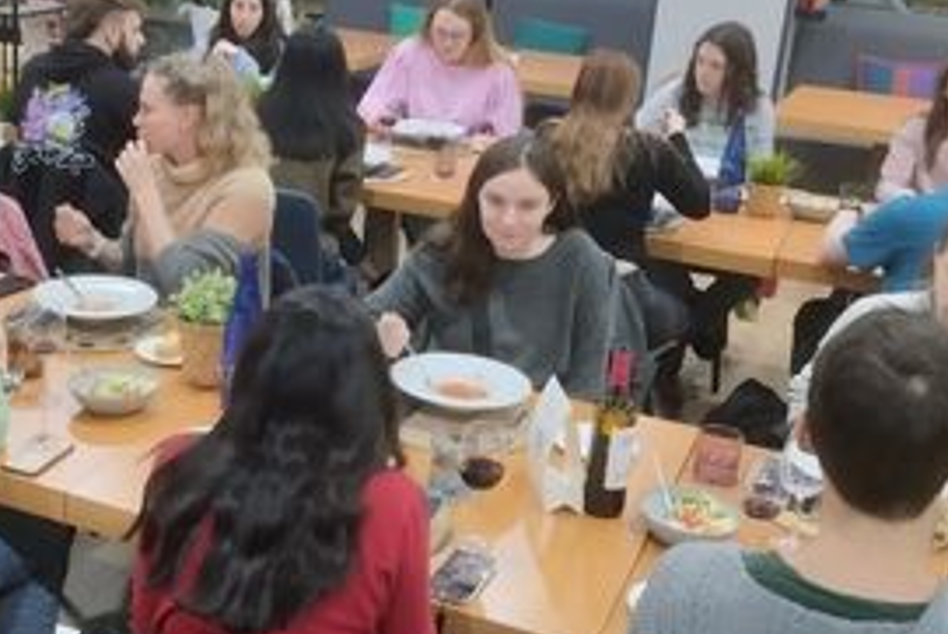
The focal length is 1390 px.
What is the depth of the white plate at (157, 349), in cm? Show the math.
Opposite edges: (132, 350), (181, 350)
Real size ~ 9.6 cm
Apparent size = 181 - 132 = 49 px
Distance = focal length * real size / apparent size = 1390 * 9.6 / 49 = 272.3 cm
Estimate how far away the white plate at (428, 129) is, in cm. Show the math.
Opposite edges: (391, 127), (465, 134)
Real size ~ 26.6 cm
Apparent size = sqrt((465 - 391)**2 + (134 - 127)**2) = 74 px
Distance = focal length * real size / apparent size = 1390 * 26.6 / 74 = 499.6 cm
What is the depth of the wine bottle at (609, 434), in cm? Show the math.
Opposite edges: (621, 349), (600, 519)
Real size ~ 26.4 cm
Apparent size = sqrt((621 - 600)**2 + (519 - 349)**2) = 171 px
Distance = focal length * real size / apparent size = 1390 * 26.4 / 171 = 214.6 cm
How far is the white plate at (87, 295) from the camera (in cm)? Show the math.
Opposite edges: (31, 297), (158, 297)
Real size ~ 26.8 cm
Apparent size = 158 - 31 = 127 px
Distance = focal length * real size / apparent size = 1390 * 26.8 / 127 = 293.3 cm
